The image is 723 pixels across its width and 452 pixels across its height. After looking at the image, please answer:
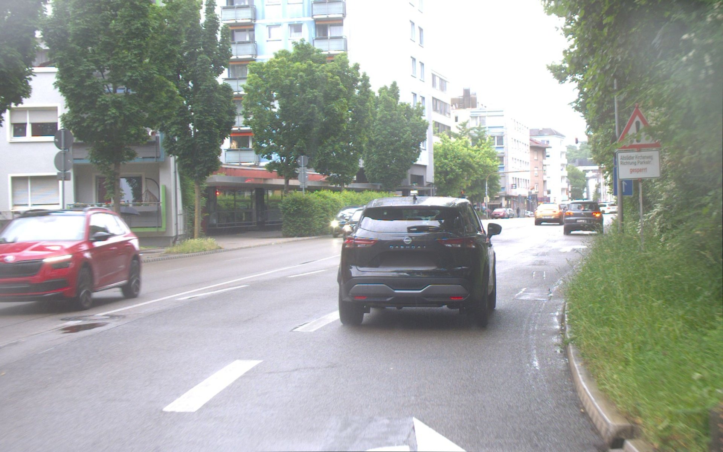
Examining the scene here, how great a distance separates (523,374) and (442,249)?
3.58 metres

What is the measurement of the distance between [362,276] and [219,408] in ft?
17.7

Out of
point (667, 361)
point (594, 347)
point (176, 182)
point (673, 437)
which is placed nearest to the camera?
point (673, 437)

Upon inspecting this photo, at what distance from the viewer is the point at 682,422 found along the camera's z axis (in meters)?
6.97

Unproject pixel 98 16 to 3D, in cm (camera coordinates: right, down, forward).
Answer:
(-806, -629, 3995)

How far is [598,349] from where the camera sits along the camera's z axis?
11.4m

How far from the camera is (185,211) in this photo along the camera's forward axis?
52.8 metres

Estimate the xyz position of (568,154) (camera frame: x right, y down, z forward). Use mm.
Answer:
(3699, -1163, 22773)

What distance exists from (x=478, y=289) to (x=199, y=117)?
34.7 m

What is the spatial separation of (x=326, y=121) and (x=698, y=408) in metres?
59.5

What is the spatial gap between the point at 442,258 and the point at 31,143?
131 feet

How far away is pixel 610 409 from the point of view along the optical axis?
350 inches

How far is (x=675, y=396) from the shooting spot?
7513mm

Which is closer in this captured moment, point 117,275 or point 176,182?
point 117,275

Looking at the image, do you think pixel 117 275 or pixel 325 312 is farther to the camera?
pixel 117 275

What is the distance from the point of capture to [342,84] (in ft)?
218

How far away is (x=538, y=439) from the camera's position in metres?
8.27

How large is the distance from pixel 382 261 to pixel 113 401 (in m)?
5.46

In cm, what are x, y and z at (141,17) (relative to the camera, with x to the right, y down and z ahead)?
(-673, -625, 3988)

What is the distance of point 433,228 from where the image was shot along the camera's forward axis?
14773 millimetres

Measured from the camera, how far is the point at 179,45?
41611 millimetres

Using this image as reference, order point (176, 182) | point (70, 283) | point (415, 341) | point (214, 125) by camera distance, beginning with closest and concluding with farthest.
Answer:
point (415, 341), point (70, 283), point (214, 125), point (176, 182)
